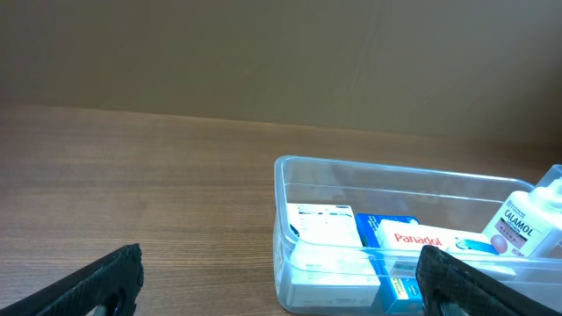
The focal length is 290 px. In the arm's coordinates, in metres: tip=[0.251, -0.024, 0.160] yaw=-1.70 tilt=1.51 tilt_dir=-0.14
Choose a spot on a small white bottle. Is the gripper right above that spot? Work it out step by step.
Small white bottle: pixel (523, 228)
Where the gripper would land: below the picture
Offset right in the picture: about 0.276 m
Offset up in the picture: about 0.158 m
Picture right, in the arm's axes = (cos(yaw), sin(yaw)) = (cos(-1.70), sin(-1.70)) = (-0.129, -0.992)
Picture up, in the arm's axes = (-sin(yaw), cos(yaw)) = (0.992, -0.129)
Move = offset right * picture right + offset up * picture up = 0.276 * (-0.129, -0.992) + 0.158 * (0.992, -0.129) = (0.121, -0.294) m
New position = tip + move = (0.251, -0.024) + (0.121, -0.294) = (0.372, -0.318) m
Distance to move = sqrt(0.121^2 + (-0.294)^2) = 0.318 m
Lined up (within 0.02 m)? 0.318 >= 0.02, so no
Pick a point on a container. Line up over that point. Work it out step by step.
Container: pixel (453, 200)
Where the gripper would land: below the picture
Offset right in the picture: about 0.232 m
Offset up in the picture: about 0.212 m
Picture right, in the arm's axes = (cos(yaw), sin(yaw)) = (cos(-1.70), sin(-1.70)) = (-0.129, -0.992)
Picture up, in the arm's axes = (-sin(yaw), cos(yaw)) = (0.992, -0.129)
Move = offset right * picture right + offset up * picture up = 0.232 * (-0.129, -0.992) + 0.212 * (0.992, -0.129) = (0.180, -0.257) m
New position = tip + move = (0.251, -0.024) + (0.180, -0.257) = (0.431, -0.281) m
Distance to move = sqrt(0.180^2 + (-0.257)^2) = 0.314 m
Already lined up (within 0.02 m)? 0.314 >= 0.02, so no
